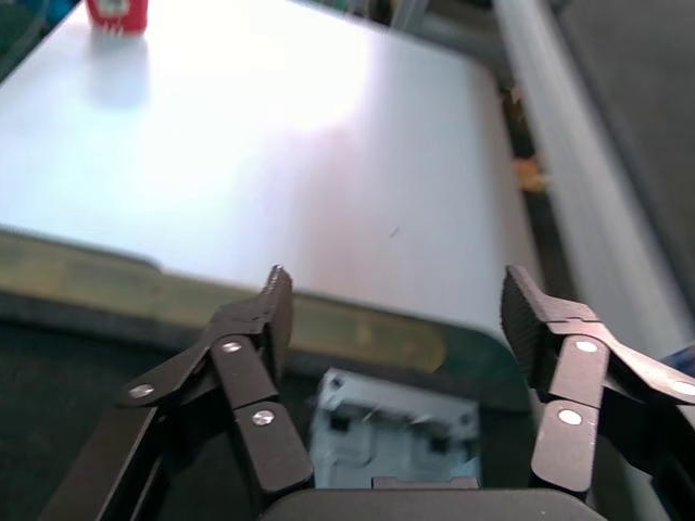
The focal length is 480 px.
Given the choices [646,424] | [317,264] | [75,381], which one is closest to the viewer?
[646,424]

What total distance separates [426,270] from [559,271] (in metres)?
0.157

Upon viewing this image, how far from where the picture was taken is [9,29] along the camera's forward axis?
167.3 centimetres

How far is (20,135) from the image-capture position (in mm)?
434

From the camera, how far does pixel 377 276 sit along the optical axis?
425 mm

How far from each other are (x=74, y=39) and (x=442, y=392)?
1.791ft

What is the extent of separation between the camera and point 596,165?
278 mm

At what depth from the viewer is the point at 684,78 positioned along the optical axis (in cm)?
38.3

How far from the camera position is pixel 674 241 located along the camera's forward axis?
0.241 metres

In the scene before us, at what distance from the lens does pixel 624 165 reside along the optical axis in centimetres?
27.3

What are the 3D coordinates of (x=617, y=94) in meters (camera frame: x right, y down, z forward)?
(0.190, -0.117, 0.325)

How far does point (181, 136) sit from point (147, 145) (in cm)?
3.7

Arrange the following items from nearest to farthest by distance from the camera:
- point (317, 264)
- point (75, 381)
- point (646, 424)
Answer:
point (646, 424), point (75, 381), point (317, 264)

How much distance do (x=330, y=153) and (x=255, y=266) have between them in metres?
0.184

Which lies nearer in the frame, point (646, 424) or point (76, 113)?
point (646, 424)

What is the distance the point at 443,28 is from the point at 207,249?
94.7 centimetres

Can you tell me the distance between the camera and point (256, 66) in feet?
1.952

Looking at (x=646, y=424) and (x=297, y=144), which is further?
(x=297, y=144)

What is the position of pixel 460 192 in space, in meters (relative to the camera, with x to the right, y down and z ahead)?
(0.130, -0.077, 0.536)

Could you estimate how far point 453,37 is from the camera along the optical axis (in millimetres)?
1107

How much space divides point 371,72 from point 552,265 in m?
0.360

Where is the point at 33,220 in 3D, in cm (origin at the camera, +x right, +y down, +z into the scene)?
(-24.7, -3.1, 38.0)

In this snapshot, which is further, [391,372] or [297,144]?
[297,144]
